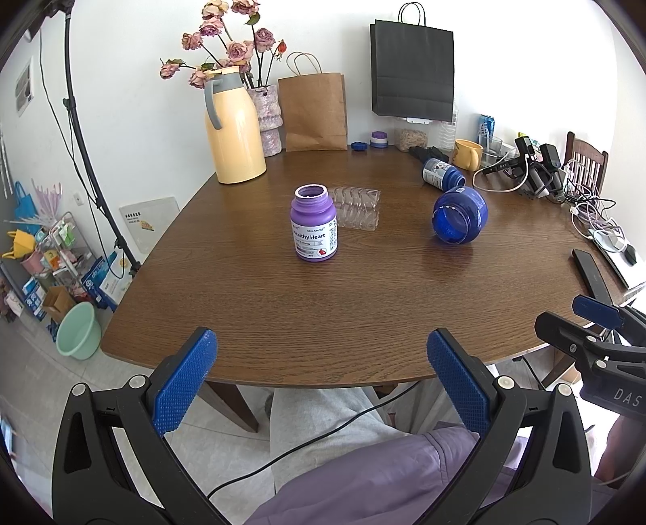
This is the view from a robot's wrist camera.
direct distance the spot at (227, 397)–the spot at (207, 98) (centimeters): 74
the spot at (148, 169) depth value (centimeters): 85
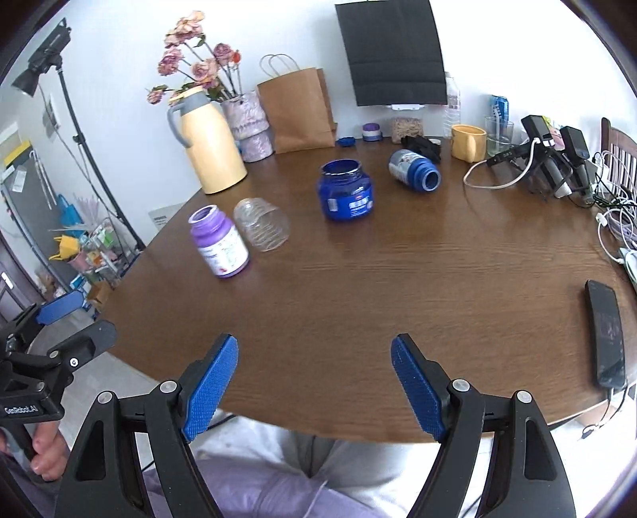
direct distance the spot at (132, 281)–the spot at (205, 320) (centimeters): 28
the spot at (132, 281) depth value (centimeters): 42
